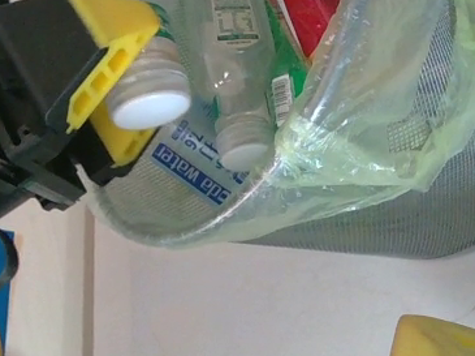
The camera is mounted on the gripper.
closest to claw, the blue-label bottle at column 191, row 167 or the pale green bag at column 369, row 149 ... pale green bag
